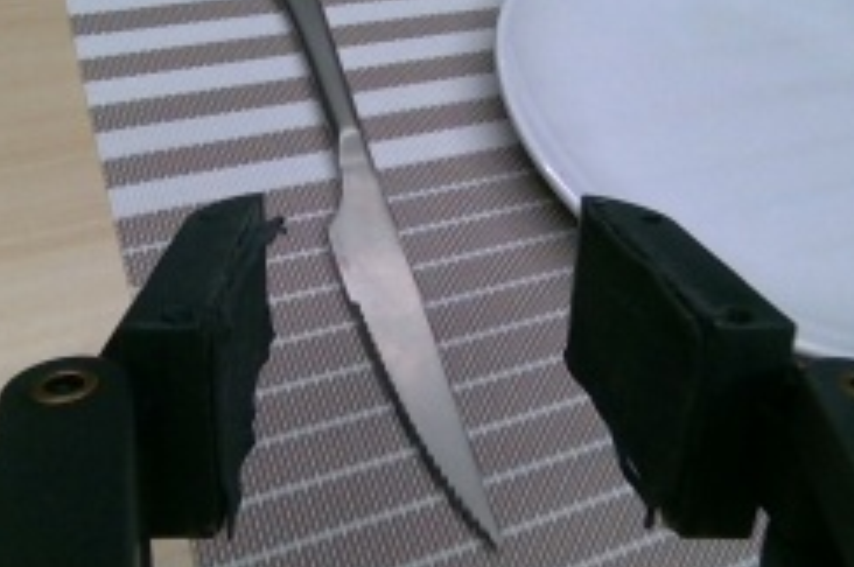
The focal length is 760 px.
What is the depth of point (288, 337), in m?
0.206
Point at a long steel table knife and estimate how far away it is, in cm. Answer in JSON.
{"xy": [379, 278], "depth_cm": 21.8}
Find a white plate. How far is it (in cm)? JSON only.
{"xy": [740, 96], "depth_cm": 28.2}
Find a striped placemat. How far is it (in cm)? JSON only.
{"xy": [351, 561], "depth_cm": 17.5}
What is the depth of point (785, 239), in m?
0.245
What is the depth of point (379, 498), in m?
0.184
